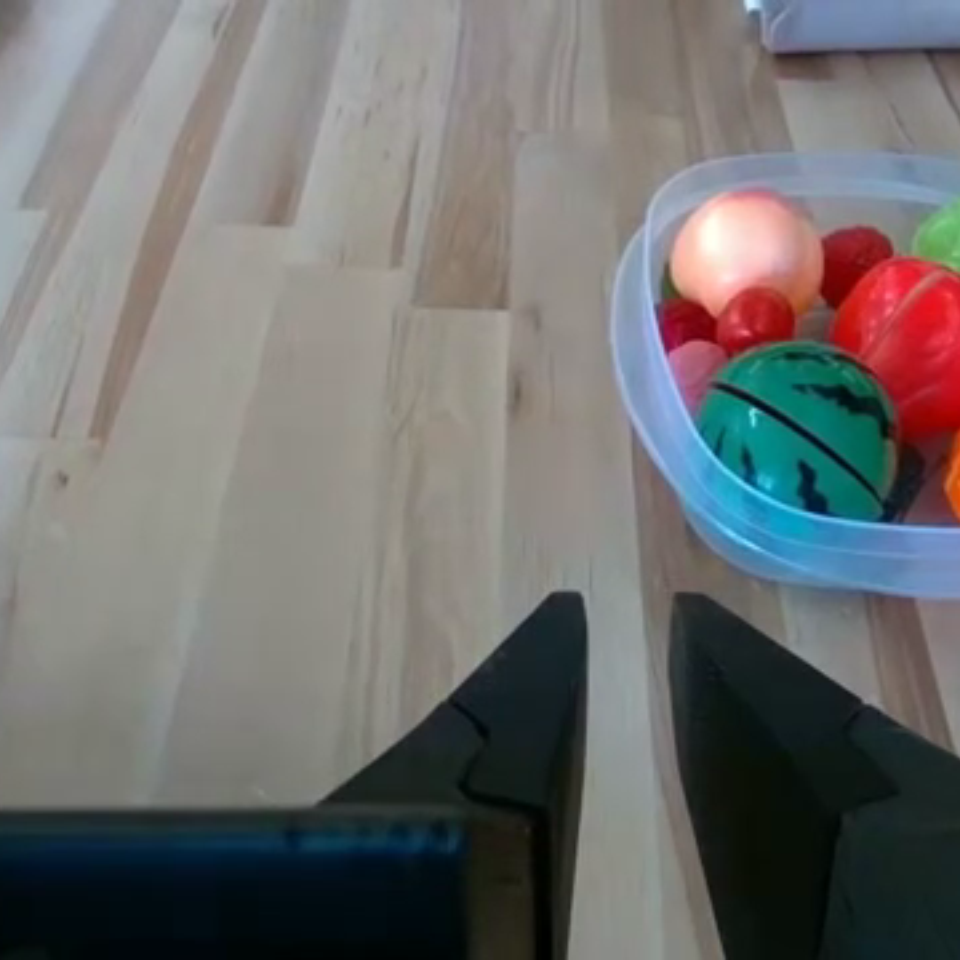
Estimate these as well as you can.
> To grasp the dark green striped melon ball near (798, 414), what opening width is needed?
Probably around 2 inches.
> Find the distance between the pink-orange ball near (750, 244) and the dark green striped melon ball near (798, 414).
roughly 3 inches
> Say the depth of the dark green striped melon ball near (798, 414).
The camera is 9 inches from the dark green striped melon ball near (798, 414).
> How far does the pink-orange ball near (750, 244) lie from the point of view of this shot?
Around 11 inches.
